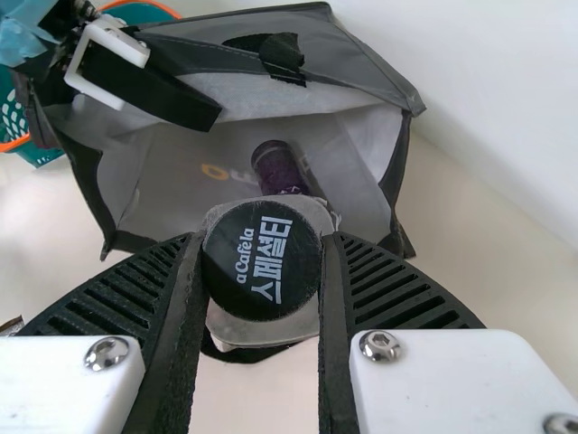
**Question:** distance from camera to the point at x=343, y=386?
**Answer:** ~6.2 cm

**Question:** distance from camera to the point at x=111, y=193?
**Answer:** ~26.4 cm

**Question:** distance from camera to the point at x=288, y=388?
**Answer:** ~35.1 cm

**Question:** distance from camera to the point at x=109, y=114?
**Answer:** ~25.1 cm

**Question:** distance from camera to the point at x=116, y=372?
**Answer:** ~5.8 cm

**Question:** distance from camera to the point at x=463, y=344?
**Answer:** ~6.4 cm

